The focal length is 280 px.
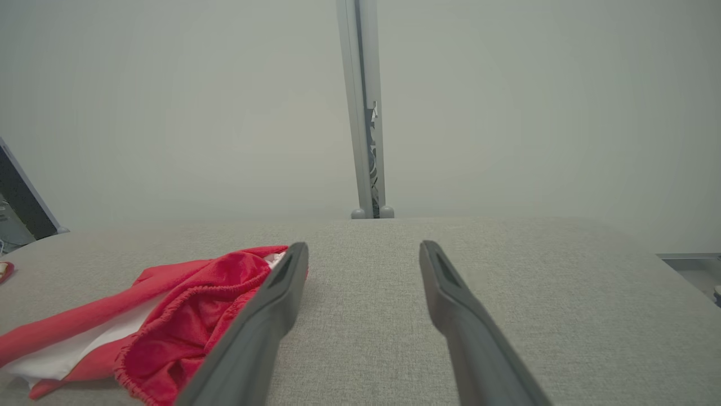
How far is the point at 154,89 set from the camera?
2.096 feet

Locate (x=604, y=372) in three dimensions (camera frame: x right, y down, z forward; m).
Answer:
(0.182, 0.108, 0.198)

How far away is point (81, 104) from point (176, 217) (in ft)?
1.155

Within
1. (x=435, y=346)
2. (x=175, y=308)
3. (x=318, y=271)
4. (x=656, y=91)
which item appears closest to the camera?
(x=175, y=308)

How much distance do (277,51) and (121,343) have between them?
0.593 m

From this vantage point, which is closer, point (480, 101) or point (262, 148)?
point (480, 101)

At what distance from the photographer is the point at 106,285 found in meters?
0.337

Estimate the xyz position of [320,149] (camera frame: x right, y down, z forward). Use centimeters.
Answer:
(-9.8, -18.9, 68.1)

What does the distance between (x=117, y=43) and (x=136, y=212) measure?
446 millimetres

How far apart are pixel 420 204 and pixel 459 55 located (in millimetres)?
343

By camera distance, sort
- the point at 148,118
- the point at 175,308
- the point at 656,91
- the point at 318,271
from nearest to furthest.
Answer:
the point at 175,308 < the point at 318,271 < the point at 656,91 < the point at 148,118

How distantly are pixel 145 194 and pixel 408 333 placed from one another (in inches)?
34.16

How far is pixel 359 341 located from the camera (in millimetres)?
238

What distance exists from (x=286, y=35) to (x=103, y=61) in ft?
1.457

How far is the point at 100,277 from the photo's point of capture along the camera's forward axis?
355 millimetres

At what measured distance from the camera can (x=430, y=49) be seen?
1.821ft

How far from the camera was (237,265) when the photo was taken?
246mm

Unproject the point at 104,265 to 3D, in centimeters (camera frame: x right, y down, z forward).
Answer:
(-36.3, 5.6, 38.5)

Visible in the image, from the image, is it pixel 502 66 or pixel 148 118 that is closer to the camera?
pixel 502 66

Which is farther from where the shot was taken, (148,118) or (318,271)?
(148,118)

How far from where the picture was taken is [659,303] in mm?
250

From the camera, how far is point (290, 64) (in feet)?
1.943

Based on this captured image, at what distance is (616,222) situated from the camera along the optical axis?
2.253 feet
